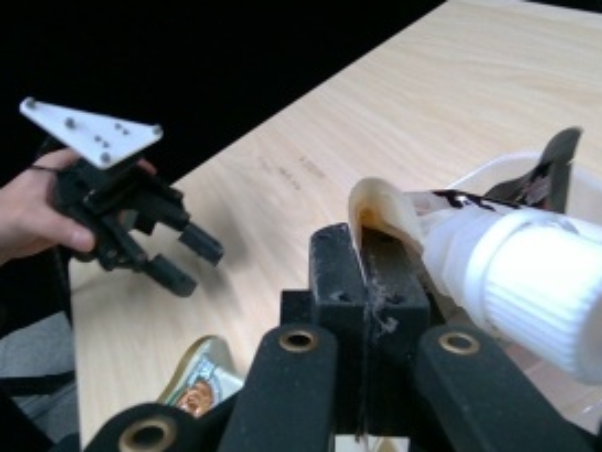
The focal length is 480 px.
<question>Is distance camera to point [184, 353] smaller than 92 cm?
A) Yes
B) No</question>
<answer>A</answer>
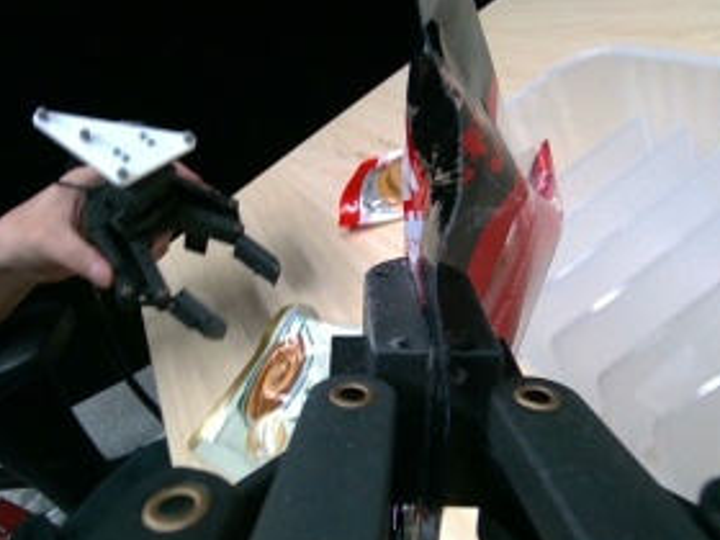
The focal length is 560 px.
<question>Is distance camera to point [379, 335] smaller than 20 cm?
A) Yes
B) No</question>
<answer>A</answer>
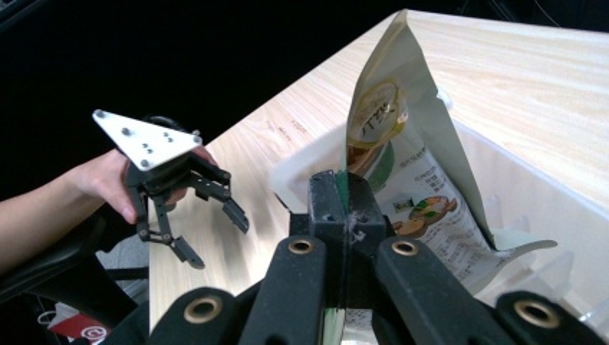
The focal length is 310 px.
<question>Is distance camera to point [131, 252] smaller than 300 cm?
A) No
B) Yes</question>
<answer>B</answer>
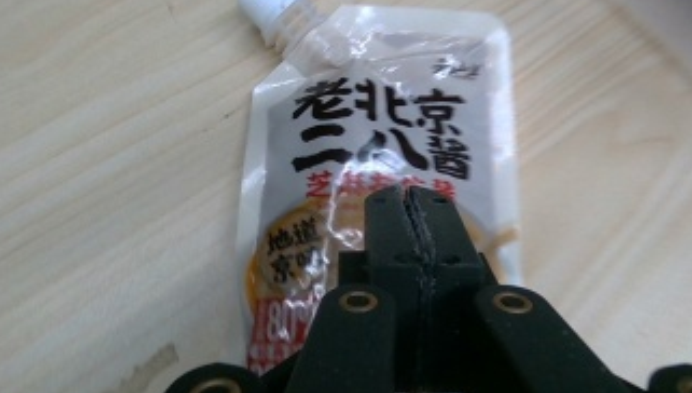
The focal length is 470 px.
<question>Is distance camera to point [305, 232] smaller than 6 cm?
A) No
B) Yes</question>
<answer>A</answer>
